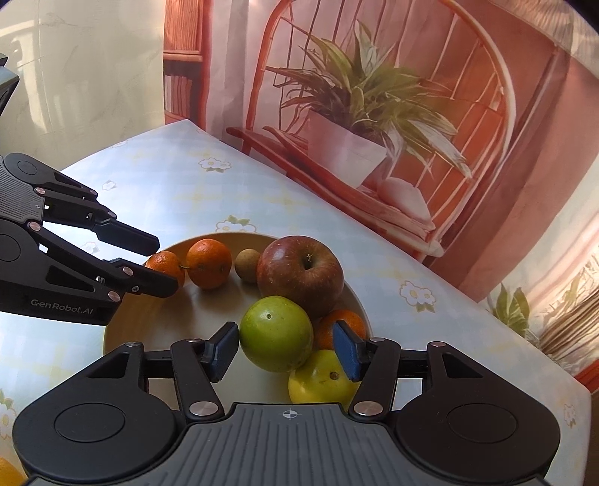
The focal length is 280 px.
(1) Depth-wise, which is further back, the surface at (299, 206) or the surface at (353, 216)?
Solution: The surface at (353, 216)
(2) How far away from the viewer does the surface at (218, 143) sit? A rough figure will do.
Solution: 425 mm
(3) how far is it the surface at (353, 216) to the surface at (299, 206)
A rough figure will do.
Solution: 144 mm
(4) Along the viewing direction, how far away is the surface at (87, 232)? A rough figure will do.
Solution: 251 mm
